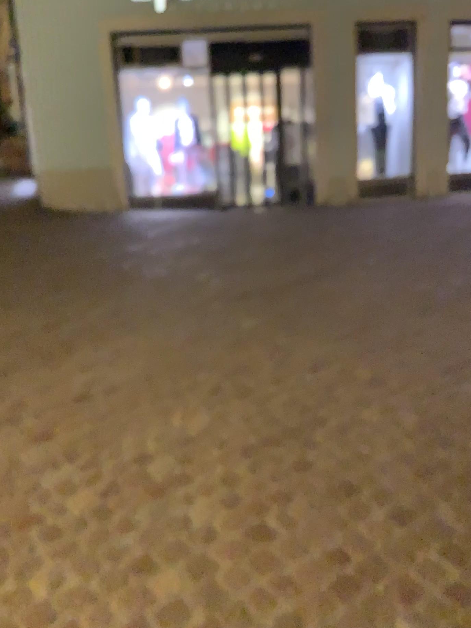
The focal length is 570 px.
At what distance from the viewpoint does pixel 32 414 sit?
2.62m

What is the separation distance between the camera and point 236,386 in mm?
2866

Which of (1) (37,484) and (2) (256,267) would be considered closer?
(1) (37,484)

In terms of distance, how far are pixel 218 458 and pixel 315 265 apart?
2907mm

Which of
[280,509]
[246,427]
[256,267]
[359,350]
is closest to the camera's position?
[280,509]

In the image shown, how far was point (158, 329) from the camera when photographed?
3.58 metres

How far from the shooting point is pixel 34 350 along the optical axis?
331 cm

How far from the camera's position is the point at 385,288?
4284mm

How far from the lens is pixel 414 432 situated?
96.5 inches

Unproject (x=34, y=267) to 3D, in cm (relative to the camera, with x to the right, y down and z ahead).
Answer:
(-176, -41, 496)

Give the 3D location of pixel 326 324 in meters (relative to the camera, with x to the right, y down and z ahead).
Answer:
(0.58, 0.07, 3.63)

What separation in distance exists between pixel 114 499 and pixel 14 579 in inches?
16.7

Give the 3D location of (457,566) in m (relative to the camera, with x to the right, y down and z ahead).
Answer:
(0.69, 0.78, 1.75)

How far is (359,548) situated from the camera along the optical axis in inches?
71.5

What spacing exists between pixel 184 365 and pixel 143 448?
793 mm

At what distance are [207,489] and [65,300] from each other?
2427 millimetres

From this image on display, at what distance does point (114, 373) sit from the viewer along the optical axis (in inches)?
118

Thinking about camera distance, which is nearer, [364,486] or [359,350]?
[364,486]

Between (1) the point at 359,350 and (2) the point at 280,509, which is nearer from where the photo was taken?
(2) the point at 280,509

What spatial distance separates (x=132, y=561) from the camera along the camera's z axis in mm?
1764

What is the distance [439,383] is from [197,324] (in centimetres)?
153

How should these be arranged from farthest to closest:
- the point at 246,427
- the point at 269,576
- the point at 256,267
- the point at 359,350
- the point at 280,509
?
1. the point at 256,267
2. the point at 359,350
3. the point at 246,427
4. the point at 280,509
5. the point at 269,576

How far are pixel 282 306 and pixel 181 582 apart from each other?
96.9 inches
